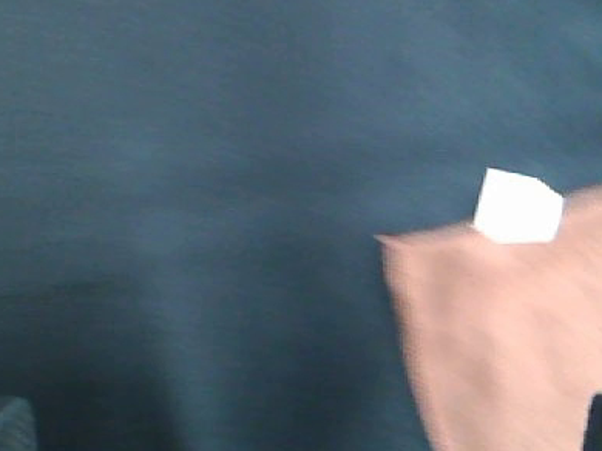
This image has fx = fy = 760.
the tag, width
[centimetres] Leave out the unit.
5
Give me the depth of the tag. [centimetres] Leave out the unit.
42
